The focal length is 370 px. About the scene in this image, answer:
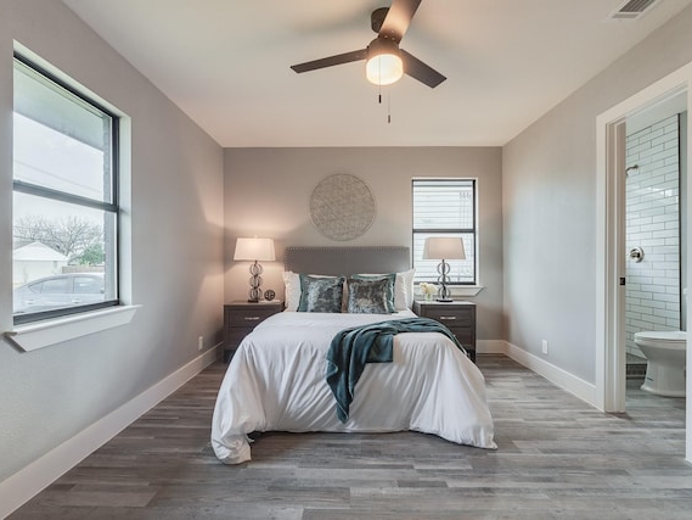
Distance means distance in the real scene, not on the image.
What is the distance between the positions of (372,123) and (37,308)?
10.3 ft

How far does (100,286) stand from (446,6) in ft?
9.00

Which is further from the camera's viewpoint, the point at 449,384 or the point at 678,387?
the point at 678,387

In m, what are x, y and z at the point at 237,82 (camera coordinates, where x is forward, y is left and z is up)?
(2.88, 0.85, 1.39)

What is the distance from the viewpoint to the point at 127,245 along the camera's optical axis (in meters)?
2.60

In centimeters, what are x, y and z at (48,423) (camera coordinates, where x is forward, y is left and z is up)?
(187, 155, -85)

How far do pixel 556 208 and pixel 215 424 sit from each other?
3.34 metres

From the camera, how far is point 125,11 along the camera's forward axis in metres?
2.05

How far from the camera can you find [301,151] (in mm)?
4538

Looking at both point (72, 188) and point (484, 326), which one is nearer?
point (72, 188)

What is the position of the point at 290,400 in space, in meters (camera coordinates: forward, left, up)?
(2.45, 0.37, -0.93)

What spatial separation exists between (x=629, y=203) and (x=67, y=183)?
5.35 meters

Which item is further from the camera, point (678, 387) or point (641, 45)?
point (678, 387)

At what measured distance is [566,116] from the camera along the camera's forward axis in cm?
335

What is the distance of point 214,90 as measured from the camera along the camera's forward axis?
3.02 m

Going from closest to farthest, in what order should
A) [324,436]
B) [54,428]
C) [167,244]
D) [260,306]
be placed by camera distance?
[54,428] → [324,436] → [167,244] → [260,306]

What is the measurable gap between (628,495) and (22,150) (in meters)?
3.48

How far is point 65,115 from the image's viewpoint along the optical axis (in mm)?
2154

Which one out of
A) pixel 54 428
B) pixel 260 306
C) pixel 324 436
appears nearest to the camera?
pixel 54 428

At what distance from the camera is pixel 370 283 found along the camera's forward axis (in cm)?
389

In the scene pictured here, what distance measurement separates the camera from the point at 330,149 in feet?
14.9

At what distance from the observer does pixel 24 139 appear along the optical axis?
1844 millimetres

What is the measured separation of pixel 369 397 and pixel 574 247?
2199mm
